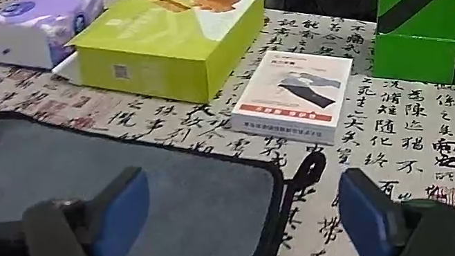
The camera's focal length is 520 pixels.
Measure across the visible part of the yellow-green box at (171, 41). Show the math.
Real span ≈ 19.0 cm
Endpoints: (78, 34), (247, 48)
Span in pixels = √((247 − 78)² + (48 − 34)²) = 170 px
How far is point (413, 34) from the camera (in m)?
0.527
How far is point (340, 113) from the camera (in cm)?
49.1
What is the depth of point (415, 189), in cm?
38.5
